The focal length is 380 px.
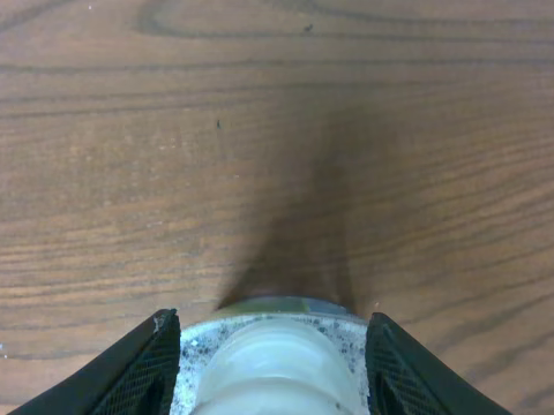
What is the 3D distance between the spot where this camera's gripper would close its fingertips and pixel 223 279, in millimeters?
128

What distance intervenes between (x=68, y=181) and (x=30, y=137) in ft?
0.134

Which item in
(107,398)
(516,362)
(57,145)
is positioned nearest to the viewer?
(107,398)

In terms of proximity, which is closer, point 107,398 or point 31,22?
point 107,398

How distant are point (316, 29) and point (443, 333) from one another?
203mm

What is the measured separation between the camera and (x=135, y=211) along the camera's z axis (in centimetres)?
22.7

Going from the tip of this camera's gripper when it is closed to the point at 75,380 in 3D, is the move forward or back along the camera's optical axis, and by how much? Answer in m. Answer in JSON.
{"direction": "back", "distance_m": 0.030}

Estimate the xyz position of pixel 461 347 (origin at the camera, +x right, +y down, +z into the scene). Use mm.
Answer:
(103, 78, 210)

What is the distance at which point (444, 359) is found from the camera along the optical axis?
0.687 ft

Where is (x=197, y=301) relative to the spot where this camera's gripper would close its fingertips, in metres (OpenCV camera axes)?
(-0.044, 0.020, 0.122)

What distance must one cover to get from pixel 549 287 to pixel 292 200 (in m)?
0.155

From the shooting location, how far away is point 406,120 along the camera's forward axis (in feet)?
0.768

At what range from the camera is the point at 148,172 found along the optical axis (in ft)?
0.758

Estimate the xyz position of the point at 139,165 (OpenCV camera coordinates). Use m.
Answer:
(-0.086, -0.026, 0.232)

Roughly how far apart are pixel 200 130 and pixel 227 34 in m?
0.070

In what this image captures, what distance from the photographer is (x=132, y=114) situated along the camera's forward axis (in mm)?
238

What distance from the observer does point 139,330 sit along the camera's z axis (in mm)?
86

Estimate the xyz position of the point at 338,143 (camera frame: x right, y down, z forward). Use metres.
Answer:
(0.038, -0.040, 0.232)

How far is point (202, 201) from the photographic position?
22.7 centimetres

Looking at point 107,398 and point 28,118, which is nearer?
point 107,398

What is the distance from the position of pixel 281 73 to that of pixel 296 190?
0.078 metres

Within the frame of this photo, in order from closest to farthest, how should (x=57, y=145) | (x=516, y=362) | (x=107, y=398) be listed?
(x=107, y=398), (x=516, y=362), (x=57, y=145)

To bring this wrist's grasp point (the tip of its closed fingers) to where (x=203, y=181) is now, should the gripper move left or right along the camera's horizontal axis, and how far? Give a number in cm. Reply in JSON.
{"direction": "left", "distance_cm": 4.3}

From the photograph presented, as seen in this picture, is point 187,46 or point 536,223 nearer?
point 536,223

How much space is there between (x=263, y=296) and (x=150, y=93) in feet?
0.484

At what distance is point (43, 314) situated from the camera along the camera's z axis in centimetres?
21.7

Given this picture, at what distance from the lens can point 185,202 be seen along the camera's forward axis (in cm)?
22.7
